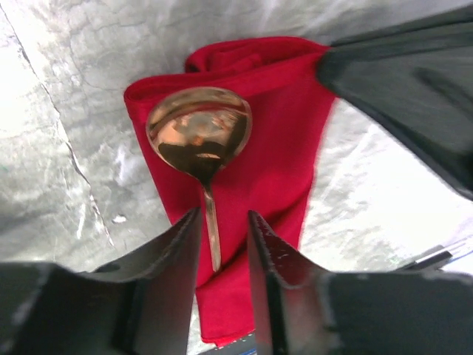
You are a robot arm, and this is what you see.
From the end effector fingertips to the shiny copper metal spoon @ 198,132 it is 57 mm.
